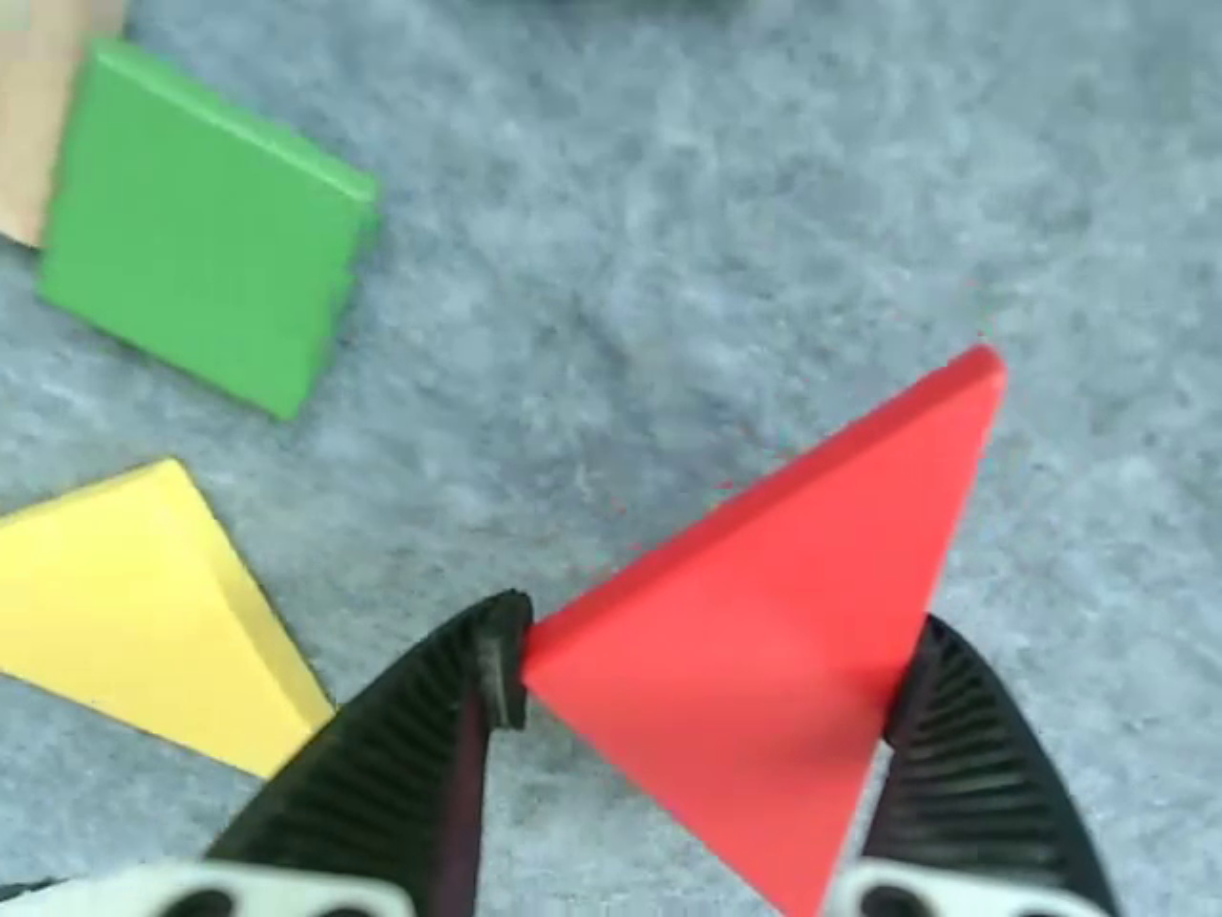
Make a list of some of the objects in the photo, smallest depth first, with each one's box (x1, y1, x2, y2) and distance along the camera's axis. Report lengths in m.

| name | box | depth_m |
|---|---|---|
| light wooden block | [0, 0, 128, 246] | 0.098 |
| green block | [40, 40, 378, 418] | 0.107 |
| yellow triangular block | [0, 460, 334, 778] | 0.134 |

